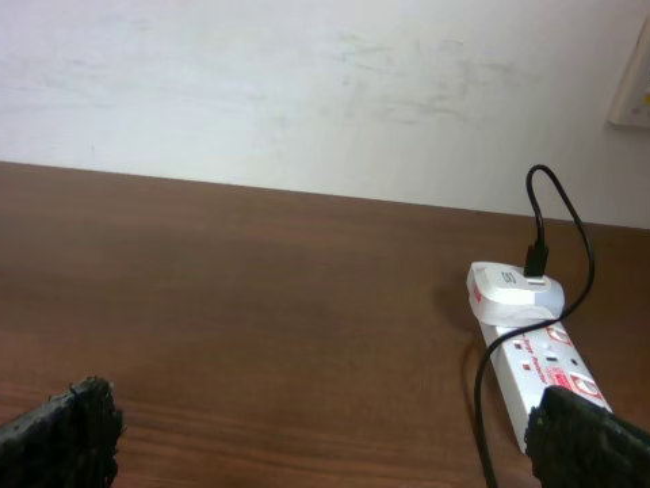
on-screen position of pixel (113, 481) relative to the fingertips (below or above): Below
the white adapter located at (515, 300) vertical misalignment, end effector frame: Down by 11.4 centimeters
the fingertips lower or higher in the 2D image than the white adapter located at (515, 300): Lower
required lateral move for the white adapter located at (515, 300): Right
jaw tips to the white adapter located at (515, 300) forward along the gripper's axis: 22.5 centimeters
